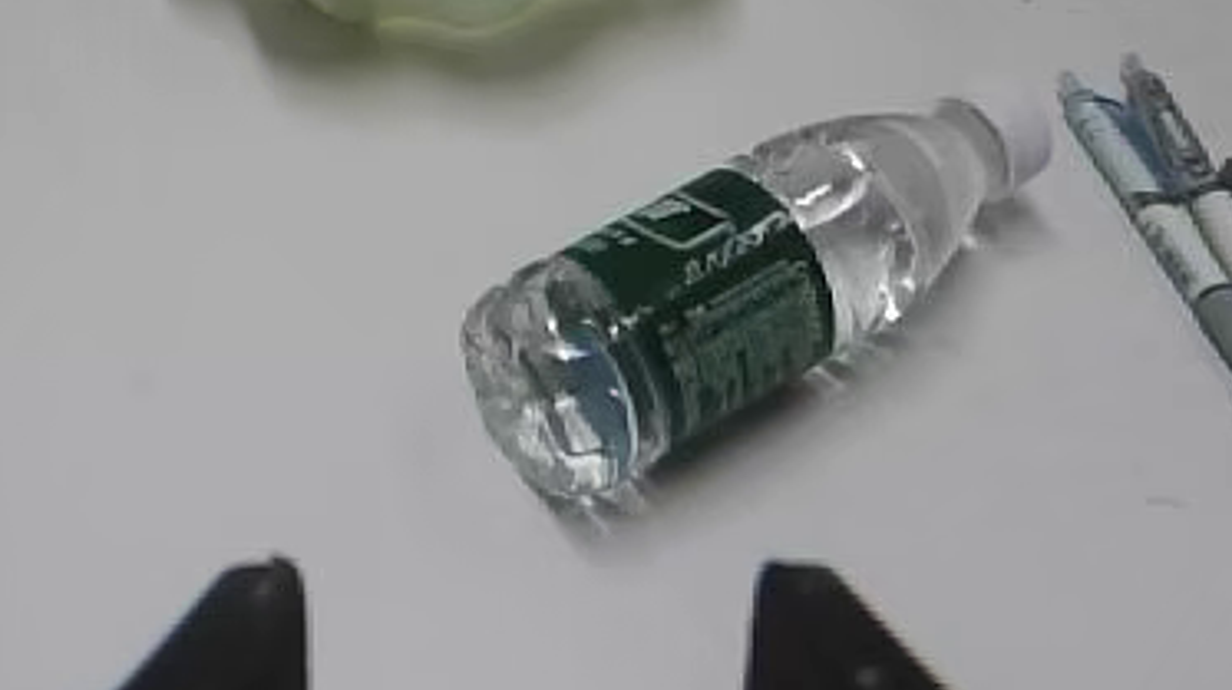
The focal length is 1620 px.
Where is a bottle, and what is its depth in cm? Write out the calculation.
Position in the image: (622, 345)
Endpoints: (710, 173), (820, 362)
Size in pixels = sqrt((820 - 710)^2 + (362 - 173)^2) = 219 px
Real size ≈ 5.4 cm
Depth = focal length * real size / size in pixels = 1620 * 5.4 / 219 = 39.9 cm
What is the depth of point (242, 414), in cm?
44.1
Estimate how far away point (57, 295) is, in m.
0.47
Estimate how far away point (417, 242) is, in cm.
48.1
